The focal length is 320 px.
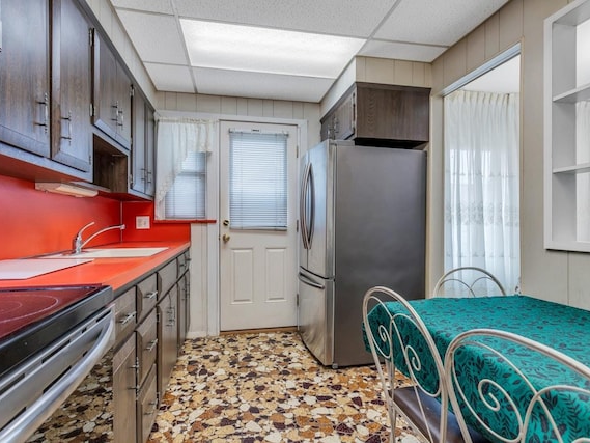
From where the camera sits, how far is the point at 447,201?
247 cm

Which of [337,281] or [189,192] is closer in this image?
[337,281]

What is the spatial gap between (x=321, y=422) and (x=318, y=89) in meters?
2.62

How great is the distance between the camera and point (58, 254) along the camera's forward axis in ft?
5.82

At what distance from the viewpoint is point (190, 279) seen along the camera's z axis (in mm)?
2976

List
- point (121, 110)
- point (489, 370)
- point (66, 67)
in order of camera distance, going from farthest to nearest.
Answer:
1. point (121, 110)
2. point (66, 67)
3. point (489, 370)

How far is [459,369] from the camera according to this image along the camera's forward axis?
33.1 inches

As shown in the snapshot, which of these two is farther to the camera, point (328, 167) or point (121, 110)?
point (328, 167)

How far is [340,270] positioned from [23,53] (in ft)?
6.54

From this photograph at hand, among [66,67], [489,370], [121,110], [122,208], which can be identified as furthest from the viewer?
[122,208]

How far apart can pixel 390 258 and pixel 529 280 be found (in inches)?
34.5

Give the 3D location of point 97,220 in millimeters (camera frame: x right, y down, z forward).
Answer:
(-1488, -7, 2376)

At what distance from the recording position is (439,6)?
180cm

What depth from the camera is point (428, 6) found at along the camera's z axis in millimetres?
1800

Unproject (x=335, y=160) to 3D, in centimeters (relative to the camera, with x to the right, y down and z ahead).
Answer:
(29, -44, 230)

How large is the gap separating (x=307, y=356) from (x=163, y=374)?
118 centimetres

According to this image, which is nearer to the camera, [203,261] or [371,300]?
[371,300]

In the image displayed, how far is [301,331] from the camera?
2.94m

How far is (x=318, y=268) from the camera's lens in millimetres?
2447

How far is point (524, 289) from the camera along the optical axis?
168 centimetres

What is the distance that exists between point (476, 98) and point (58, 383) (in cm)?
315

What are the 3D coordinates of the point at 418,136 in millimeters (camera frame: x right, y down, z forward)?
(957, -659, 2463)

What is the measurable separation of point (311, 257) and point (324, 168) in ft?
2.42
